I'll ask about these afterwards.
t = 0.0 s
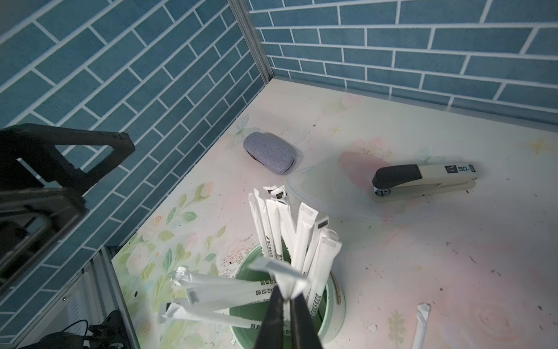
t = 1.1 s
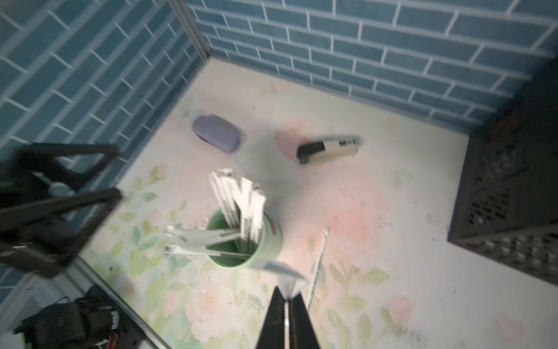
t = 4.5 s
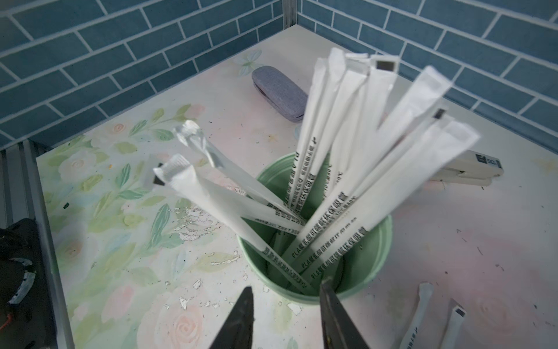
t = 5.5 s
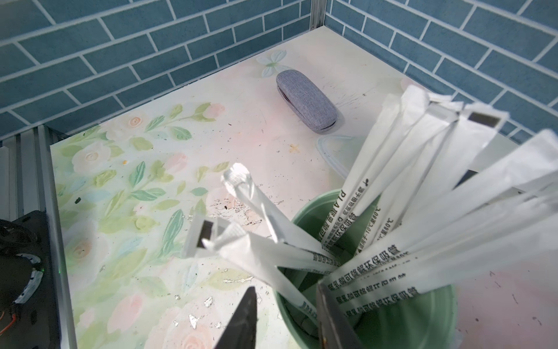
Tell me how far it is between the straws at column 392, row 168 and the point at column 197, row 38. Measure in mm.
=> Roughly 521 mm in a straight line.
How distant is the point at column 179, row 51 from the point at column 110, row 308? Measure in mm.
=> Around 472 mm, point to point.
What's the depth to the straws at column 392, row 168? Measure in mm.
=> 118 mm, roughly.
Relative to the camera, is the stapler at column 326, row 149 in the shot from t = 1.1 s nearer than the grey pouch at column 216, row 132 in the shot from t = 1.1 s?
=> yes
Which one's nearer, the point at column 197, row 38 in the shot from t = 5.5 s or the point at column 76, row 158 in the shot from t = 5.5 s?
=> The point at column 76, row 158 in the shot from t = 5.5 s, I think.
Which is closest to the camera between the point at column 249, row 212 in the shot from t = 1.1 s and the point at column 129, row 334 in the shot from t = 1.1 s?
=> It looks like the point at column 249, row 212 in the shot from t = 1.1 s is nearer.
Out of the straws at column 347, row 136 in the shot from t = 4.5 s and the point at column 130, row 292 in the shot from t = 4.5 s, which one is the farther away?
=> The farther one is the point at column 130, row 292 in the shot from t = 4.5 s.
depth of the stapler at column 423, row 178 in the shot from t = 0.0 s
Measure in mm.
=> 305 mm from the camera.
